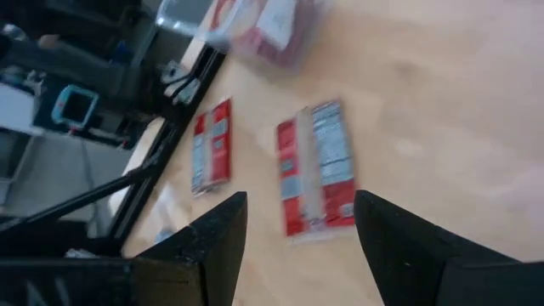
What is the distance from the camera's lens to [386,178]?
29.7 cm

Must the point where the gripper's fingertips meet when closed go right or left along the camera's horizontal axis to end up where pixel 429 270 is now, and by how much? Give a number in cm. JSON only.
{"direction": "right", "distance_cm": 2.5}

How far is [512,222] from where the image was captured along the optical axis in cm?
22.3

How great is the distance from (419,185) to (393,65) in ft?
0.482

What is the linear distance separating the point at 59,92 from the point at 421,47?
8.424 feet

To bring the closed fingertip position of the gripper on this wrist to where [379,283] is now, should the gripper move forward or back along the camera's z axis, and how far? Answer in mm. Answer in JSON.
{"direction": "back", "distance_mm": 23}

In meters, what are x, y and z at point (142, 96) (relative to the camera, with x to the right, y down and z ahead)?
(-0.243, -0.108, 0.509)

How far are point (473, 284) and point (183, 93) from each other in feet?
2.018

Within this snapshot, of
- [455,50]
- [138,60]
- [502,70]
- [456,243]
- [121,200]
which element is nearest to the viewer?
[456,243]

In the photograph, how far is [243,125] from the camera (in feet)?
1.570

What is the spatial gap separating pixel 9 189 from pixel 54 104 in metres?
4.419

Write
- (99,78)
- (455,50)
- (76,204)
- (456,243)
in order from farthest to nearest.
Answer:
(76,204) → (99,78) → (455,50) → (456,243)

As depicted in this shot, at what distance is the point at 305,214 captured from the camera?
13.33 inches

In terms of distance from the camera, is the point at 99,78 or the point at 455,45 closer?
the point at 455,45

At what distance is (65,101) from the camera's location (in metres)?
2.104

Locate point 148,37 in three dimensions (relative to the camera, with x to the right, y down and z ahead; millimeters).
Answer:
(-1111, -1043, 2432)

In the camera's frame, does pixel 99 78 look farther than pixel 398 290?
Yes

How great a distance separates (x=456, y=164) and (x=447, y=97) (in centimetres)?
7.1

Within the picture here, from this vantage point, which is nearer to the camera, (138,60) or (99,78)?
(99,78)

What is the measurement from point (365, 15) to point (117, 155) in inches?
124.56

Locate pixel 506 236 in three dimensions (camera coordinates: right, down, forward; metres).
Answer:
(0.191, 0.067, 0.223)

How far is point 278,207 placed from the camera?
38.2cm

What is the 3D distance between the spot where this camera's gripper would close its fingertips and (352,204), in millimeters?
214

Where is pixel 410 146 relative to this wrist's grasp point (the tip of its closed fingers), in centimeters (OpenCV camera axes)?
(13.5, -2.7, 18.1)

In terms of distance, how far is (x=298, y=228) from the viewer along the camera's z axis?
34.3 cm

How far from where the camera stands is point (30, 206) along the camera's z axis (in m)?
4.951

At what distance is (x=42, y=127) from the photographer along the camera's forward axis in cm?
213.1
